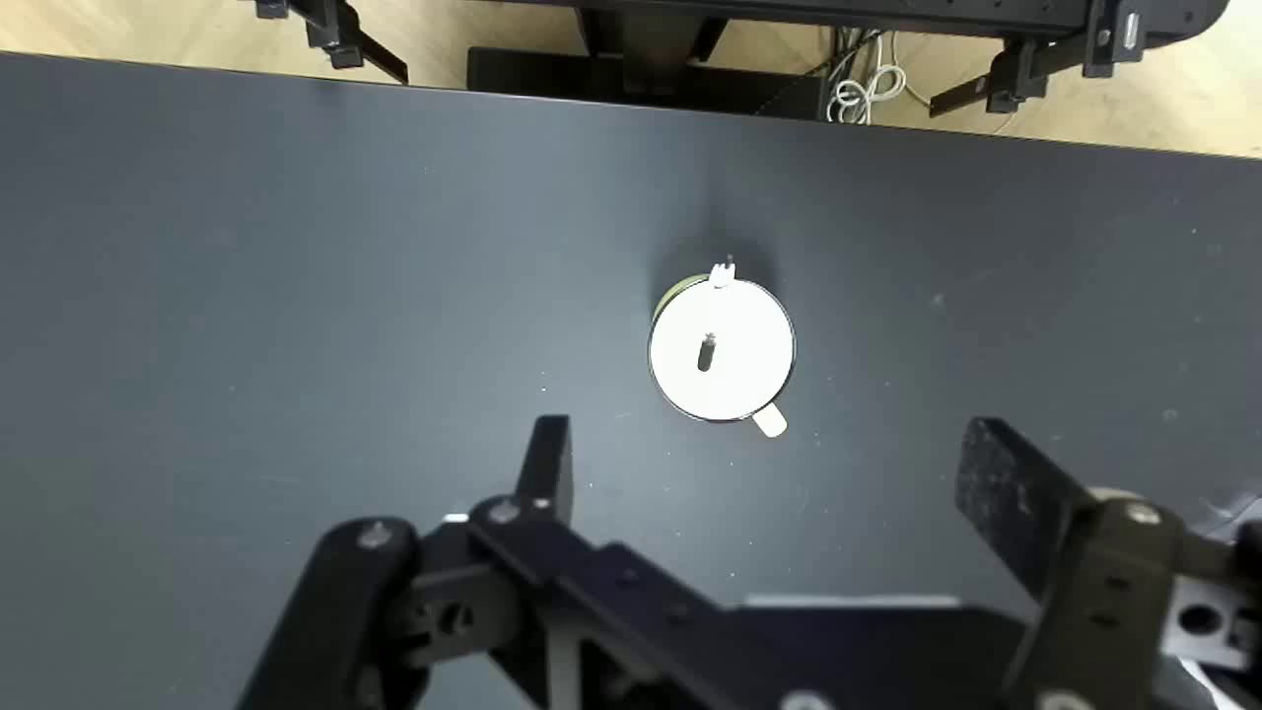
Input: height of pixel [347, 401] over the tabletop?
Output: 0.0 inches
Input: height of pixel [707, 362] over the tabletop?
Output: 3.2 inches
